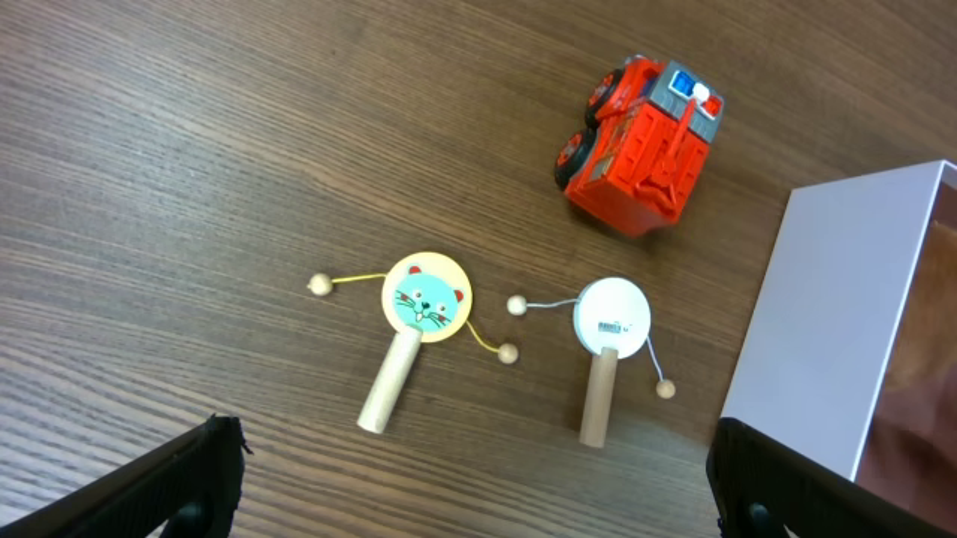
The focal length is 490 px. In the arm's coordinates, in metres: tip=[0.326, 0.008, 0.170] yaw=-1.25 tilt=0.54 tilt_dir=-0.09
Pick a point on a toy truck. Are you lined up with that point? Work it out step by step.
Toy truck: at (630, 162)
Going straight down, the gripper lands at: (403, 343)
Gap right in the image ≈ 0.102 m
Gap up in the image ≈ 0.092 m
Image right, in the arm's axes = (cos(yaw), sin(yaw)) = (cos(-1.25), sin(-1.25)) = (0.315, -0.949)
Image up, in the arm's axes = (-sin(yaw), cos(yaw)) = (0.949, 0.315)
Move = gap right × image right + gap up × image up = 0.102 × (0.315, -0.949) + 0.092 × (0.949, 0.315) = (0.119, -0.068) m
Goal = tip + move = (0.326, 0.008) + (0.119, -0.068) = (0.445, -0.060) m
Distance to move = √(0.119² + (-0.068)²) = 0.137 m
Lined up (within 0.02 m)? 0.137 ≥ 0.02, so no
